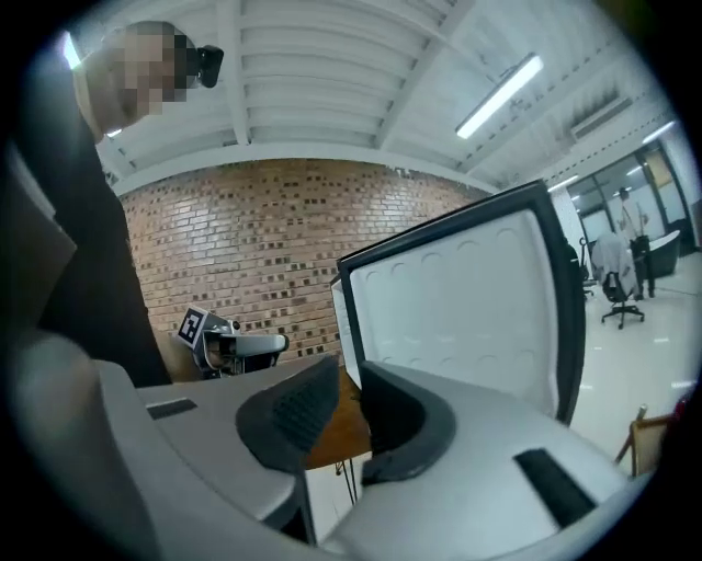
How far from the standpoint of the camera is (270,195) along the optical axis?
1.216 metres

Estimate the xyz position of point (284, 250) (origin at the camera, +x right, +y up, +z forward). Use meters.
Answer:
(-0.468, 0.174, 1.175)

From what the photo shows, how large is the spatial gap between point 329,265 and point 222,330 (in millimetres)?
1044

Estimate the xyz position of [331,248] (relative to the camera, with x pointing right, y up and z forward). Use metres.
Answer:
(-0.124, 0.203, 1.288)

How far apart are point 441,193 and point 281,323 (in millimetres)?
2341

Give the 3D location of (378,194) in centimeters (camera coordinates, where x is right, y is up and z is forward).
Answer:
(31.5, 79.3, 153.5)

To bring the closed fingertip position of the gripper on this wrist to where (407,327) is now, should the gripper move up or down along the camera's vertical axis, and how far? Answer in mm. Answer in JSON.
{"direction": "down", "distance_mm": 48}

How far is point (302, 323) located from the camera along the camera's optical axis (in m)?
1.115

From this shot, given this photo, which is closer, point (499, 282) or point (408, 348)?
point (499, 282)

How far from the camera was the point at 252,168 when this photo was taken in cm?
121.4

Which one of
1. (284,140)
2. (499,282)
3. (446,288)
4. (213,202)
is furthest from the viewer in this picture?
(284,140)

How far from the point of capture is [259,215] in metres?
1.161

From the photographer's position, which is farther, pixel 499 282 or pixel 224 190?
pixel 224 190

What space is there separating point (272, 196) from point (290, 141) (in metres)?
0.880

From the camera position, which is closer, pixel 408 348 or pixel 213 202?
pixel 408 348

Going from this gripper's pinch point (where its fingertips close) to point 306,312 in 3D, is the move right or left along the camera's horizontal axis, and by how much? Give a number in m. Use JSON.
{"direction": "left", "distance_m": 0.286}

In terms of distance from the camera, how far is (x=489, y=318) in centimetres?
19.9

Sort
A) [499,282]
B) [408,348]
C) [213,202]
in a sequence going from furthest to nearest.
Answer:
[213,202] > [408,348] > [499,282]

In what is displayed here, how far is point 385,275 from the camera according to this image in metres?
0.322

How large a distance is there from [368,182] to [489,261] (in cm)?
160.6

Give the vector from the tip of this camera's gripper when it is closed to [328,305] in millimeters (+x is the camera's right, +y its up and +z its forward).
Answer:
(-134, -181, 1090)

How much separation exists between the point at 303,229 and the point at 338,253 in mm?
337

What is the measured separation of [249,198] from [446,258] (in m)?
1.450

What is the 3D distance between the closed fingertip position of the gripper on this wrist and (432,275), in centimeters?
22.2

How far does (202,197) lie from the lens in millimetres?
1037

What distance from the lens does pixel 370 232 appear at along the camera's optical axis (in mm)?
1416

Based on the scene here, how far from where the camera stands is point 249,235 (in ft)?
3.653
